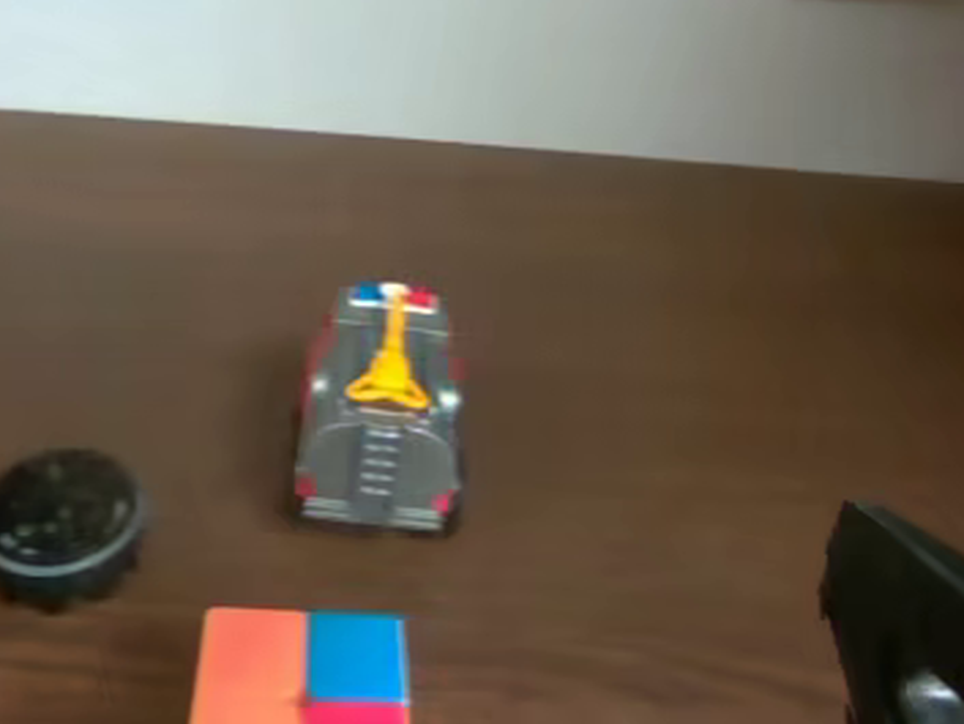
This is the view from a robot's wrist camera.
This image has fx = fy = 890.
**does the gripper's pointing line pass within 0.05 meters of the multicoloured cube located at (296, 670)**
no

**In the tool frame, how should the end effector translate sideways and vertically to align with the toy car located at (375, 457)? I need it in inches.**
To line the gripper up with the toy car located at (375, 457) in its own frame, it should move 0.2 inches right and 4.0 inches down.

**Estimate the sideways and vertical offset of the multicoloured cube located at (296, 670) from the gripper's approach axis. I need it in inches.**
The sideways and vertical offset from the gripper's axis to the multicoloured cube located at (296, 670) is 0.5 inches left and 4.4 inches down.

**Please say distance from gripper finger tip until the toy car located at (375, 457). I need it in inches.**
About 6.9 inches from the toy car located at (375, 457).

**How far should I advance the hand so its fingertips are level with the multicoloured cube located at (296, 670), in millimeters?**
The multicoloured cube located at (296, 670): 77 millimeters.

